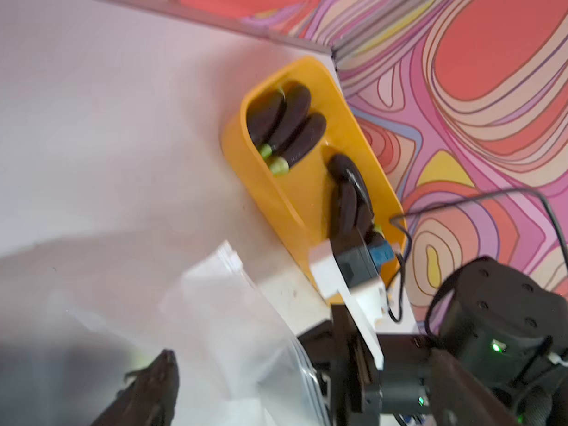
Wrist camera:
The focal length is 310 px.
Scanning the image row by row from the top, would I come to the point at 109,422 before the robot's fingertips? no
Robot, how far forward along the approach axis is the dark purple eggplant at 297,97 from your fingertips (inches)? 17.4 inches
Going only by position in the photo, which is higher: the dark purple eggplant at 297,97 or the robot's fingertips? the dark purple eggplant at 297,97
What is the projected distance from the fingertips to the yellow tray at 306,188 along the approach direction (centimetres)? 39.6 centimetres
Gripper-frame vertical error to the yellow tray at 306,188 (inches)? down by 5.4 inches
